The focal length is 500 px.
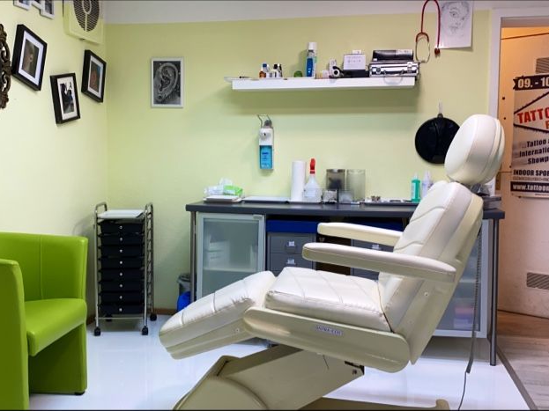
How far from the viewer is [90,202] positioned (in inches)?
145

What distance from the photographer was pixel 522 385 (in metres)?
2.69

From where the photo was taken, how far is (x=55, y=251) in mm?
2608

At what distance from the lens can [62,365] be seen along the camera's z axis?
2.46 meters

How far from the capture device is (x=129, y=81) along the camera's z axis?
3.88 meters

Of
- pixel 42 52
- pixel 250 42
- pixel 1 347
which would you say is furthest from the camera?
pixel 250 42

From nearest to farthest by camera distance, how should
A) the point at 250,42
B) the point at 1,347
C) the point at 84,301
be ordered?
the point at 1,347
the point at 84,301
the point at 250,42

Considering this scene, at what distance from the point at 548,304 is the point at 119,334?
3.24 metres

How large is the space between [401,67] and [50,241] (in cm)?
243

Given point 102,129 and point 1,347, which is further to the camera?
point 102,129

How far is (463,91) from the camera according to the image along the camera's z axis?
3.55m

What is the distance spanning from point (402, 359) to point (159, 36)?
309 centimetres

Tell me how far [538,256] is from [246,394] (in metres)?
3.13

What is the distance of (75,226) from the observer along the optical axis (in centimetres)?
351

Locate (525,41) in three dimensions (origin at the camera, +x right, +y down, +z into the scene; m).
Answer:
(1.99, -1.30, 4.00)

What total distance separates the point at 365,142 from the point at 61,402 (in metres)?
3.15

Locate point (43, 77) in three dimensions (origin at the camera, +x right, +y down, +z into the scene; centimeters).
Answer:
(-147, -81, 313)

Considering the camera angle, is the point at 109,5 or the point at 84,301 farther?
the point at 109,5

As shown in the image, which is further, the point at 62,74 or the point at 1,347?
the point at 62,74

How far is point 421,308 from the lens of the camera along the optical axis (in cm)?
175

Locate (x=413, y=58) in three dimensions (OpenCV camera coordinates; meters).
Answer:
(0.96, -1.02, 3.47)

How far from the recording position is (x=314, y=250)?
1.81 meters

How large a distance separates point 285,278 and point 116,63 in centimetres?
262
